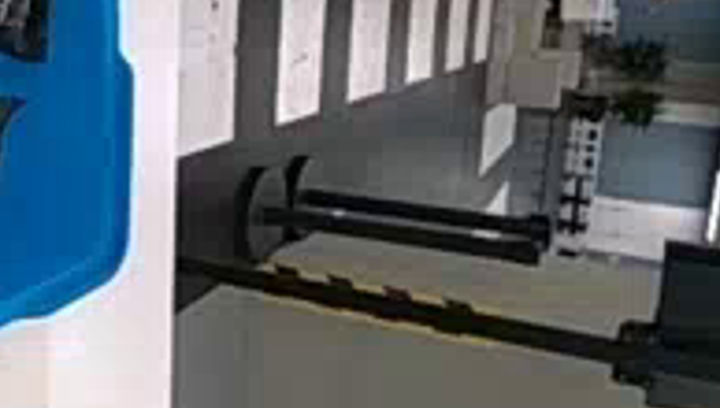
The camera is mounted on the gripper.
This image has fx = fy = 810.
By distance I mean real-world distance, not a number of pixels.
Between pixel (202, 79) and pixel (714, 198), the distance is 11.01 metres.
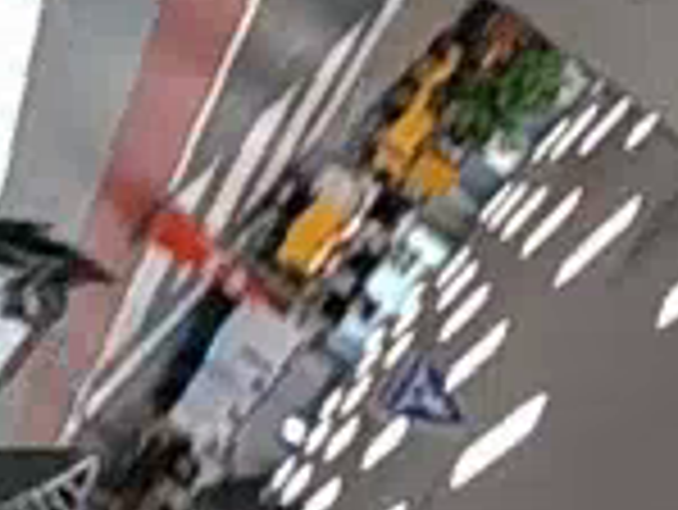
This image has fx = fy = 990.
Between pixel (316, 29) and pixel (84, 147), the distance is 2.40 metres.
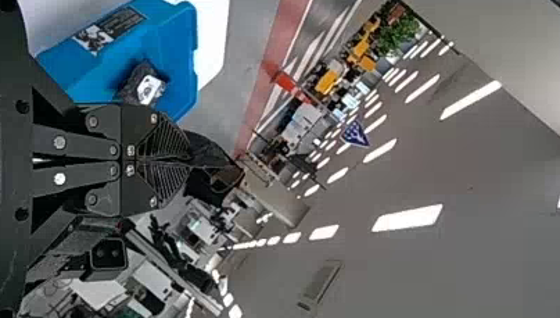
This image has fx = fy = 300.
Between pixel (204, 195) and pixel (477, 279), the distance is 3.68 metres.
